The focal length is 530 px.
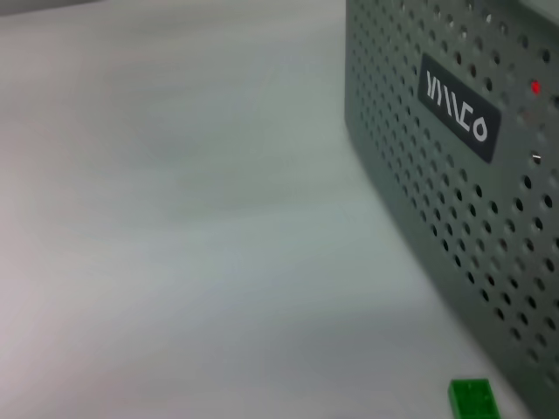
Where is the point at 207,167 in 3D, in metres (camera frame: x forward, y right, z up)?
(0.353, -0.051, 0.031)

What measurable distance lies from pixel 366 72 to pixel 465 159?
10.8 centimetres

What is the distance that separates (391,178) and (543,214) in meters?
0.115

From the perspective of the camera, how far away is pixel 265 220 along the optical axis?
1.026 feet

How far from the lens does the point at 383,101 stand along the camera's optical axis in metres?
0.273

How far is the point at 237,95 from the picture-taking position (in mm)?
417

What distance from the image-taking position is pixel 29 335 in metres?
0.263

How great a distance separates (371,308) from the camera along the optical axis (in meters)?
0.263

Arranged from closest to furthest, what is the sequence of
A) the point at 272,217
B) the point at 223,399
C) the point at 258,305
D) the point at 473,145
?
the point at 473,145 → the point at 223,399 → the point at 258,305 → the point at 272,217

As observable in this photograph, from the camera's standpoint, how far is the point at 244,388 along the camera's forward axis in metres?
0.236

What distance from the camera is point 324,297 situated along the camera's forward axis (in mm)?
270

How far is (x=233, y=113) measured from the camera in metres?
0.399

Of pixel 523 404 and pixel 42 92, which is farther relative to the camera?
pixel 42 92

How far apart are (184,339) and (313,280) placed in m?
0.071

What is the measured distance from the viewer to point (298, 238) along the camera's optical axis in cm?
30.1

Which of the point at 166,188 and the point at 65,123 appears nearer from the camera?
the point at 166,188

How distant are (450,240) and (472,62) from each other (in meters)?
0.080

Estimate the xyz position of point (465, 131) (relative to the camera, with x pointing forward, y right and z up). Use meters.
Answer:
(0.203, 0.069, 0.031)

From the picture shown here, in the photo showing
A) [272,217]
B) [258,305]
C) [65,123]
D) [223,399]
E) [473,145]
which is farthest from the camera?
[65,123]

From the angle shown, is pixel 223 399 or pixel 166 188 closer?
pixel 223 399

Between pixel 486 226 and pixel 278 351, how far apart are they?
0.357ft

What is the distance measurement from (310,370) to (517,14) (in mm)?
165

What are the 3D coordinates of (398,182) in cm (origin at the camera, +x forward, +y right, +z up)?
(27.5, 5.9, 1.6)
